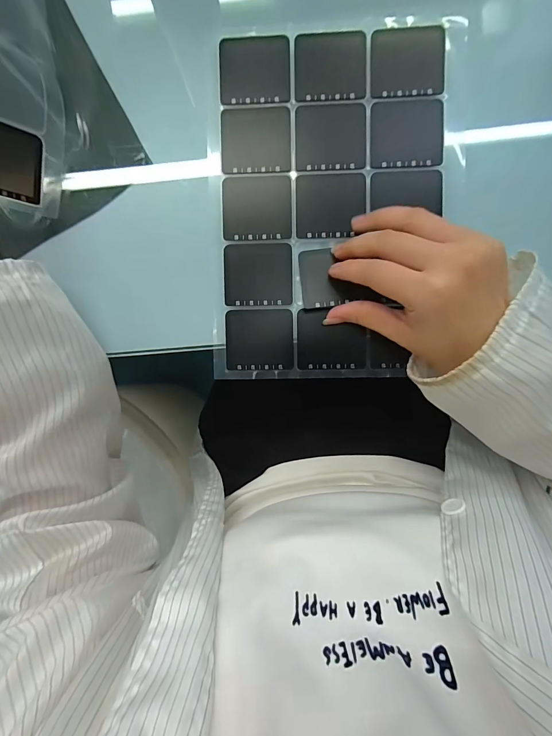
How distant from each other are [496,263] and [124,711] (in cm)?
30.6

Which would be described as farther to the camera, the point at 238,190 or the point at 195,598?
the point at 238,190

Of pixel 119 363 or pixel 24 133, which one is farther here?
pixel 119 363

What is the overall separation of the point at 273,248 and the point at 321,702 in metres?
0.28

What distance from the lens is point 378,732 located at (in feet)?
0.48

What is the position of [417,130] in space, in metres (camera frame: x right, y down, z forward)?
(0.111, -0.185, 0.255)

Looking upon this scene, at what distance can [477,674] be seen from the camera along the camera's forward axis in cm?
17.2

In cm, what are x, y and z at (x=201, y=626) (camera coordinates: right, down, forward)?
(-4.3, 14.8, 18.7)

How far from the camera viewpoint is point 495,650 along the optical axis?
0.520ft

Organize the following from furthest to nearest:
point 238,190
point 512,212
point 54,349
point 512,212 → point 238,190 → point 54,349

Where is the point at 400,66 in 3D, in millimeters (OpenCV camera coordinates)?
(97, -233, 253)

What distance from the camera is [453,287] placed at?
0.606 feet

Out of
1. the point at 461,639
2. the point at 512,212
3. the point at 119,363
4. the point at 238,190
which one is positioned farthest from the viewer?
the point at 119,363

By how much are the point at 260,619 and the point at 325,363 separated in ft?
0.58

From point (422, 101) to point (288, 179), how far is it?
0.12 m

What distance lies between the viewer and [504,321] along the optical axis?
19.9cm

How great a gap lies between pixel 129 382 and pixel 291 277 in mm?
570

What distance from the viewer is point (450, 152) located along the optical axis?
25.5 centimetres

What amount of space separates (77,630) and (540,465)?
329 mm

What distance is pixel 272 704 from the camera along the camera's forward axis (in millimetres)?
156

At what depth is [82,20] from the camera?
30.7 cm

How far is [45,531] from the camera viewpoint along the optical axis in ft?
0.83

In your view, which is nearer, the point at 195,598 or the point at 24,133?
the point at 195,598
